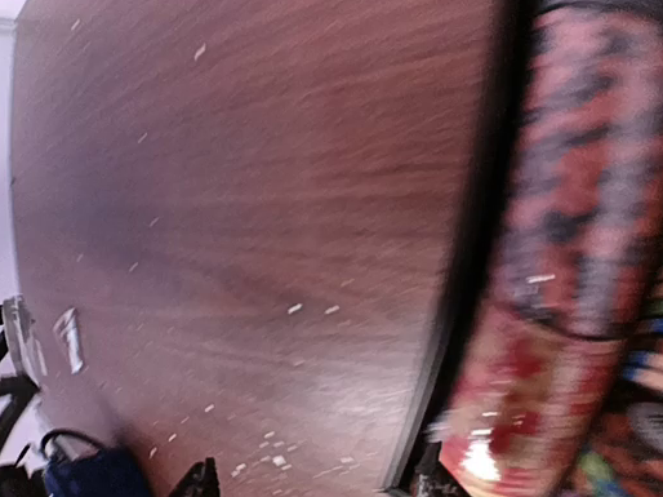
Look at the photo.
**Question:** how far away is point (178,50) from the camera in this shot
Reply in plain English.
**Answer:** The camera is separated from point (178,50) by 9.2 inches.

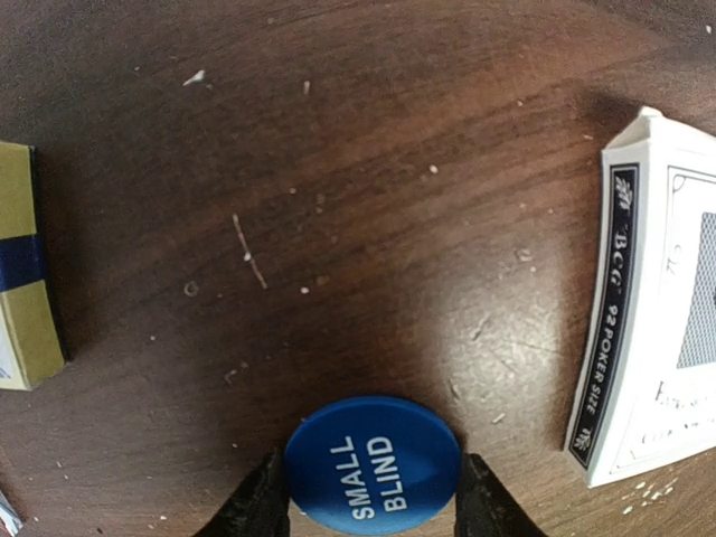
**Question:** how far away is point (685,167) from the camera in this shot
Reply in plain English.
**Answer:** The camera is separated from point (685,167) by 2.4 inches.

